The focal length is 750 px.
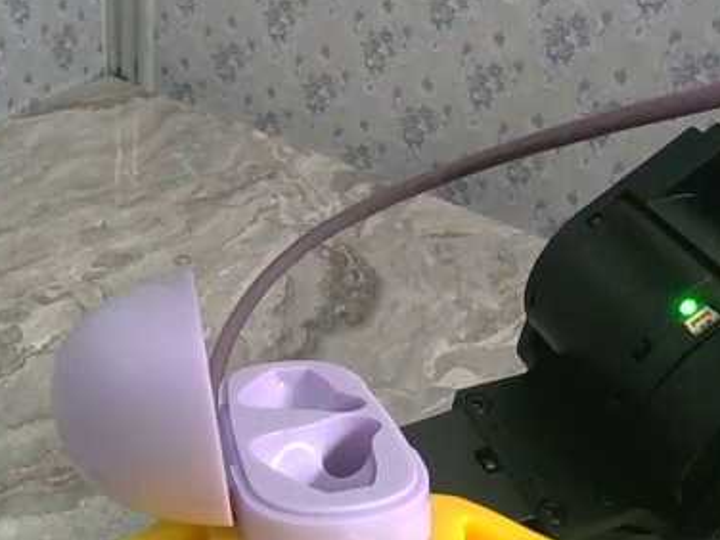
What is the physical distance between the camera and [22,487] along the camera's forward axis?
0.410m

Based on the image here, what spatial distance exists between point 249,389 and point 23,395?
16.55 inches

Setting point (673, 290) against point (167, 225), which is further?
point (167, 225)

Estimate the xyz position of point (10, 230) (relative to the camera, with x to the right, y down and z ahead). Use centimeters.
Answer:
(-28.0, -3.1, 58.8)

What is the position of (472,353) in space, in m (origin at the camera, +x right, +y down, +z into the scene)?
(0.083, 0.062, 0.569)

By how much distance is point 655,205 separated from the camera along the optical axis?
0.639ft

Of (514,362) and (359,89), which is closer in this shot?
(514,362)

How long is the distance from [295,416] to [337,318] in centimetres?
48.7

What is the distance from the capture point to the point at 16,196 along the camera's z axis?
62.5 centimetres

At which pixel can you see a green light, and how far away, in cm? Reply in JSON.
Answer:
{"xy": [690, 307], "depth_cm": 17.8}

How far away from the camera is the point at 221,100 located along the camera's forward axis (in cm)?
87.8

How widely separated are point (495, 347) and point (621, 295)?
0.397m

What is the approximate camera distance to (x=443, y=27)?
2.395ft

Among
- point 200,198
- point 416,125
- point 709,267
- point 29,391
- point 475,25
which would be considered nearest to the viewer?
point 709,267

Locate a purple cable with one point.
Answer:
(527, 152)

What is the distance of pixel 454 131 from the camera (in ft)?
2.552

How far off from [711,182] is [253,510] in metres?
0.163

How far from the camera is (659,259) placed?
18.7 cm

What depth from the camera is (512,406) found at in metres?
0.219
